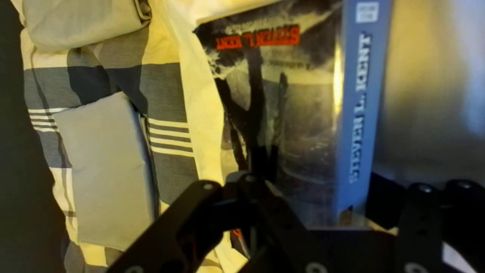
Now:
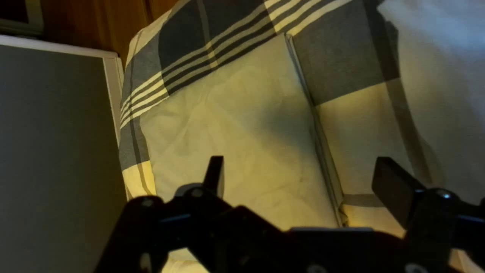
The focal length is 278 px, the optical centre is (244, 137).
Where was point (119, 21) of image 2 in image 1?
out of view
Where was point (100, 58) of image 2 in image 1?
out of view
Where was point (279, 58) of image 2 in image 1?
out of view
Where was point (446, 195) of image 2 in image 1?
on the gripper
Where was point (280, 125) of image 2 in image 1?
out of view
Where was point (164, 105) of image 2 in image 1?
out of view
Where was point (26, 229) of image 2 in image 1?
out of view
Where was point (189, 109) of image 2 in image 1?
out of view
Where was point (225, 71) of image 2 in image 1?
out of view
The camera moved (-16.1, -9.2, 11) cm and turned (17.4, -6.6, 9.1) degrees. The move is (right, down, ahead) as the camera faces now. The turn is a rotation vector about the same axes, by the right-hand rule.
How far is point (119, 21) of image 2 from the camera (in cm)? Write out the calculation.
Match in image 1: out of view, so can't triangulate
Depth ≈ 152.6 cm
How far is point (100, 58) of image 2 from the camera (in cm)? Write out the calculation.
Match in image 1: out of view, so can't triangulate
Depth ≈ 149.2 cm
